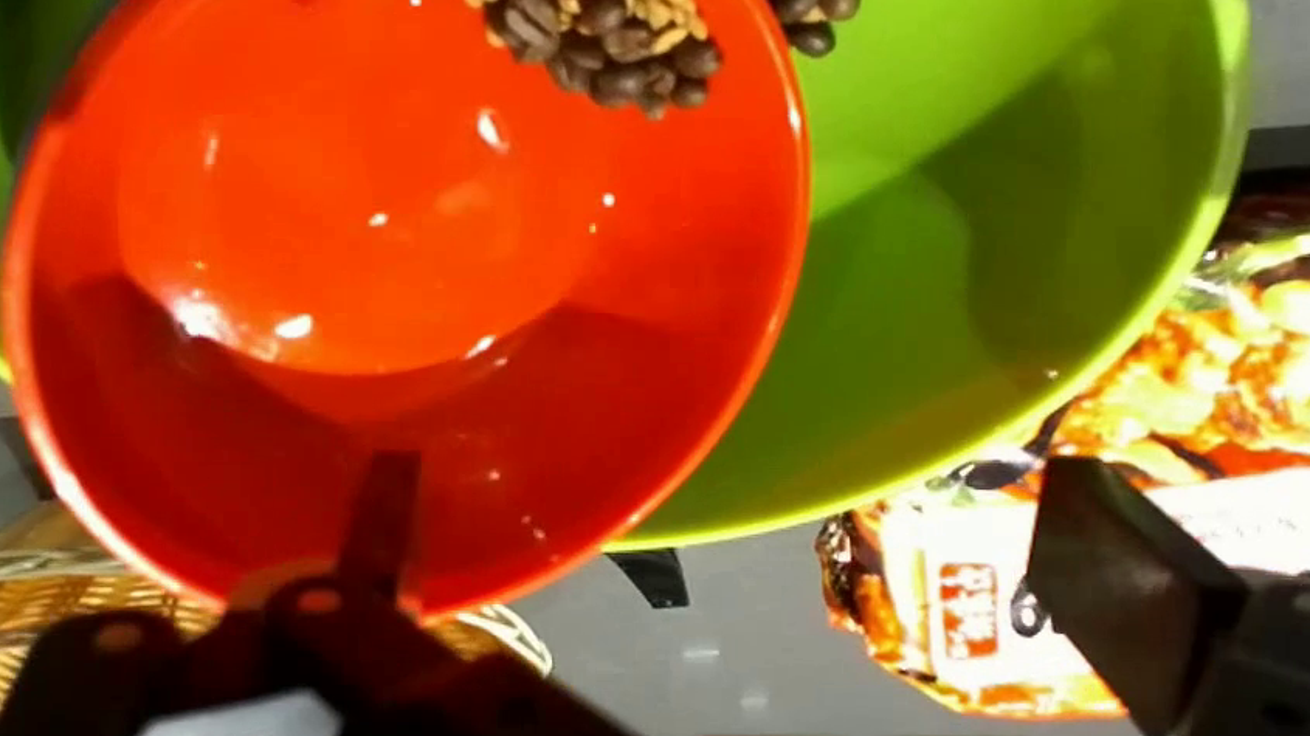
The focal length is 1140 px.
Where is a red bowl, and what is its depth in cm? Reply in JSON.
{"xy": [358, 253], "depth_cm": 23.0}
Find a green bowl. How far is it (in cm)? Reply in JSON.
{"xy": [1027, 90], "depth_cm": 18.7}
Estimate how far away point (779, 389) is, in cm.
23.1
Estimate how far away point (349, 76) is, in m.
0.212
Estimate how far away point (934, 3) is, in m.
0.200
